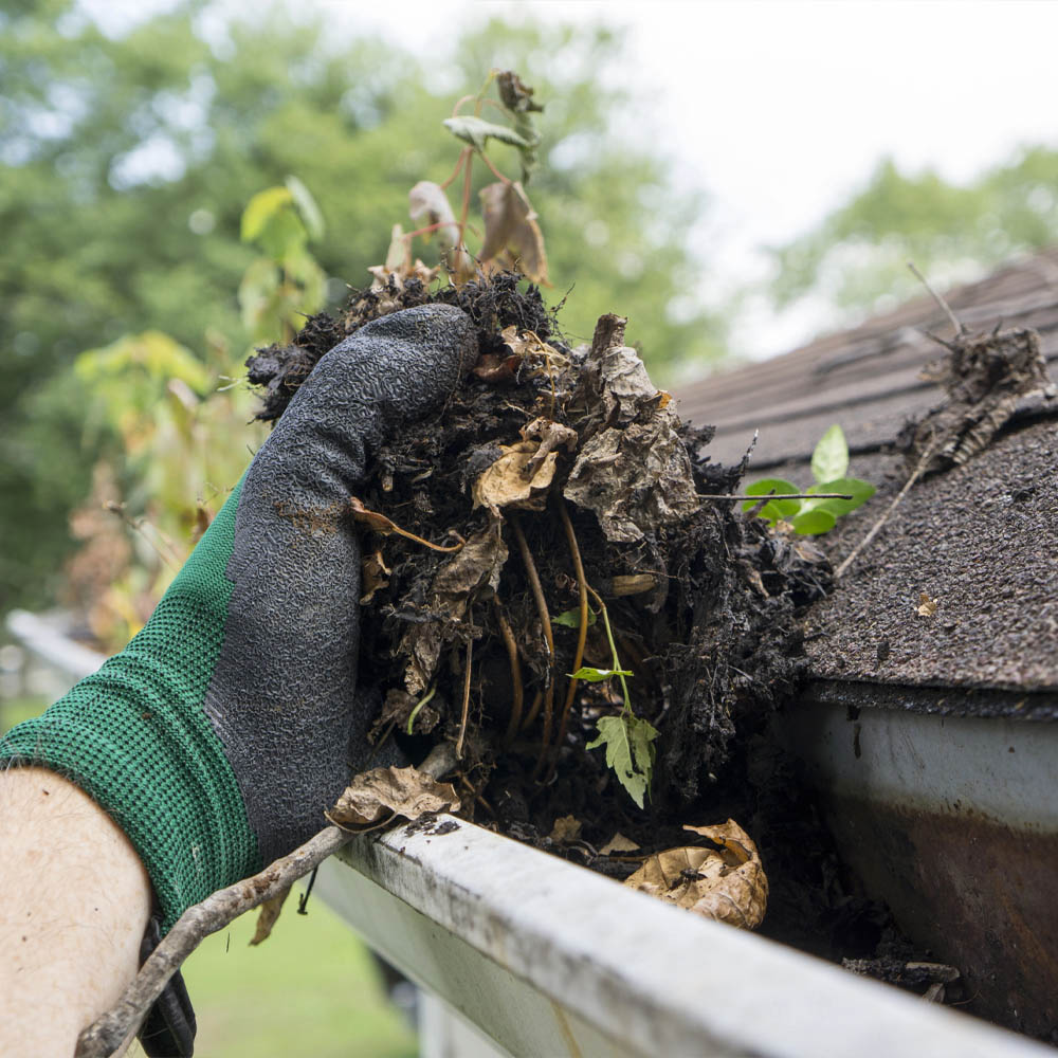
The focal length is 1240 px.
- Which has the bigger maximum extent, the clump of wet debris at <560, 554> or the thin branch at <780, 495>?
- The clump of wet debris.
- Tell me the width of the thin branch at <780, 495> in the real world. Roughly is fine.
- Roughly 2 mm.
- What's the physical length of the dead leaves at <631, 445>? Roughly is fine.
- Roughly 70 mm.
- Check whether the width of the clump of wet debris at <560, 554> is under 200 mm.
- Yes.
